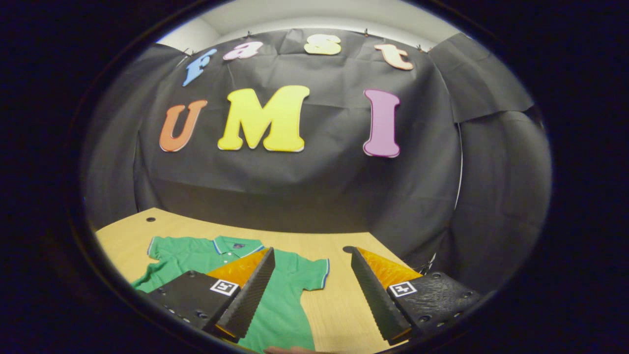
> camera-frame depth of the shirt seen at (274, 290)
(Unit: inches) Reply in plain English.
About 10.2 in from the camera.
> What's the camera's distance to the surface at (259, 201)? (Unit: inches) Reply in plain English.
I'd estimate 21.9 in.
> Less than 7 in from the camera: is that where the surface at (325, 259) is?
nope
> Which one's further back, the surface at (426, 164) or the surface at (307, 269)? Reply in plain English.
The surface at (426, 164) is further away.
